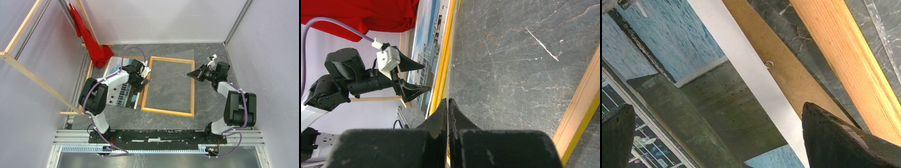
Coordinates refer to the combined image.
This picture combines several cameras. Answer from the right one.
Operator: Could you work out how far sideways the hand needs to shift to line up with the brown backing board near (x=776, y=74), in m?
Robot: I'd say 0.031 m to the right.
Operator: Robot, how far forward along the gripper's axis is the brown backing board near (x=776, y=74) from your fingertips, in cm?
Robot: Roughly 1.9 cm.
